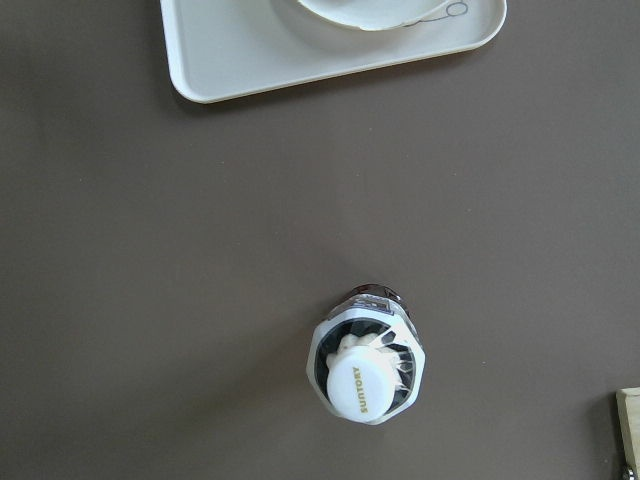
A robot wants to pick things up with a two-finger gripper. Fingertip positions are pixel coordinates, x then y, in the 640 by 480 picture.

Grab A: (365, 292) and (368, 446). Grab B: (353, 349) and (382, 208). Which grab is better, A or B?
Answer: A

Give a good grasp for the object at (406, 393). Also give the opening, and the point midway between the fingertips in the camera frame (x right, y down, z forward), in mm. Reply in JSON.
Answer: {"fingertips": [[337, 442], [383, 288]], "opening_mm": 81, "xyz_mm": [20, 64, 234]}

